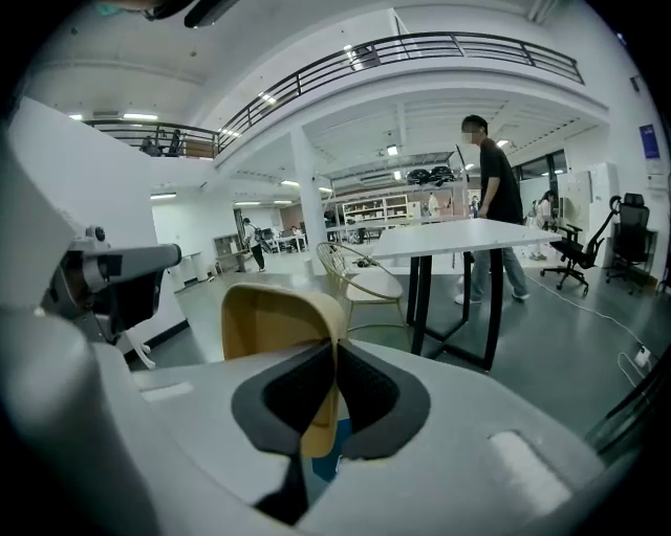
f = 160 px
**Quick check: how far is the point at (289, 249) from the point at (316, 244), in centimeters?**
378.3

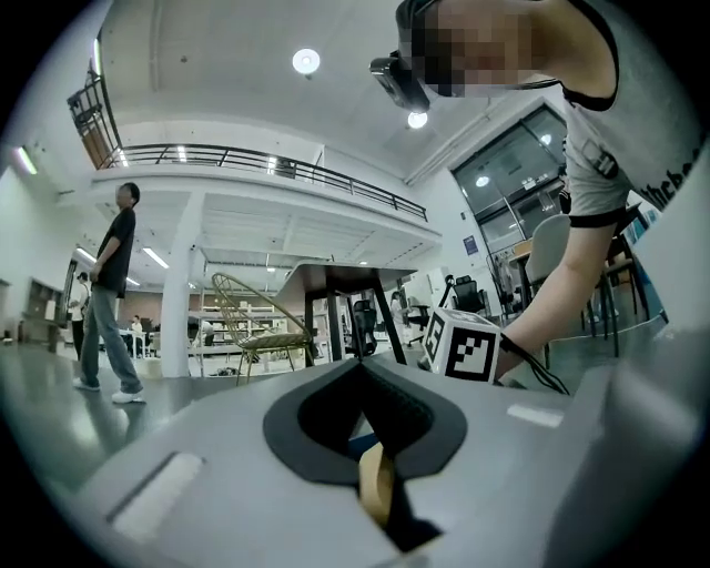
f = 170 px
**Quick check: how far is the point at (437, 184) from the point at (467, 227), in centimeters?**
162.3

